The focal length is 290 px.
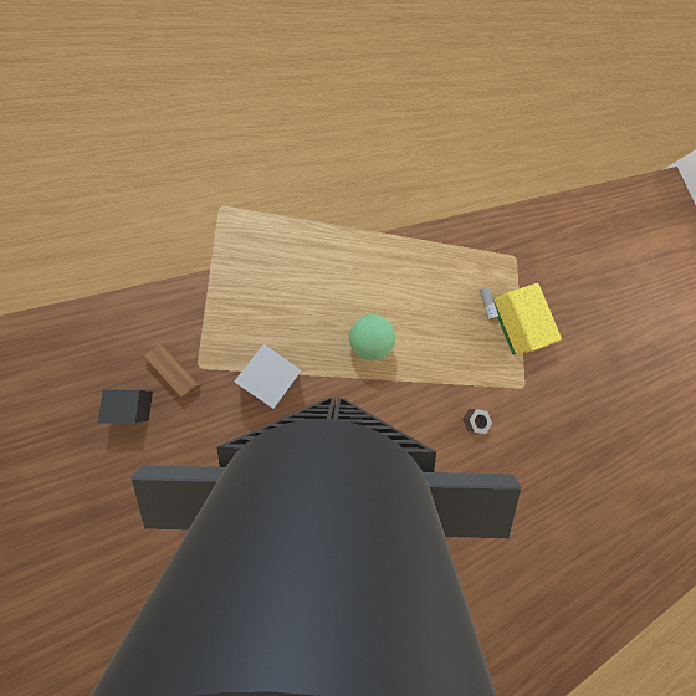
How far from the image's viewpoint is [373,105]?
1.52 m

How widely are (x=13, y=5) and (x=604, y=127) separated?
3.11 metres

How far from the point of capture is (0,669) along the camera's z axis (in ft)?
0.92

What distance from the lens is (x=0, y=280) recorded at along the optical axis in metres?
1.03

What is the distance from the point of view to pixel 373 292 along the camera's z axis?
43.3 centimetres

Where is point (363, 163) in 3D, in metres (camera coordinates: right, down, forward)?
(0.077, -0.909, 1.451)

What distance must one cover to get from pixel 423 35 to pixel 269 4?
0.85 meters

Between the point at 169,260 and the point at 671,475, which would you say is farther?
the point at 169,260

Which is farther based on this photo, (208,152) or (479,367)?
(208,152)

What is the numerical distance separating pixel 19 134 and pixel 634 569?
215.8 cm

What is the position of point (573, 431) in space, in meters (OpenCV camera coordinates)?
(0.361, 0.134, 0.472)

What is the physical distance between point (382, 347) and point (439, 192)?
1480 mm

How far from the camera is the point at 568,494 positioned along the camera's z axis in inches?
17.75

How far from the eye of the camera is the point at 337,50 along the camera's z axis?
1.53 m

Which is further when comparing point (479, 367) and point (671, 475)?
point (671, 475)

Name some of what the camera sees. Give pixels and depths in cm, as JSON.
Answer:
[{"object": "ball", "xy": [372, 337], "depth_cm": 35.8}, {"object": "battery", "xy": [489, 302], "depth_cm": 46.1}, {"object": "nut", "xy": [482, 420], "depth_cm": 43.0}, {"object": "sponge", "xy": [526, 320], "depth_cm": 43.8}, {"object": "block", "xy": [267, 375], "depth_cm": 33.0}, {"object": "cube", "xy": [124, 405], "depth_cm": 31.0}]

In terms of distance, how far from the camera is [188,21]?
53.70 inches

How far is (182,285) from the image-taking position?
37.5 centimetres
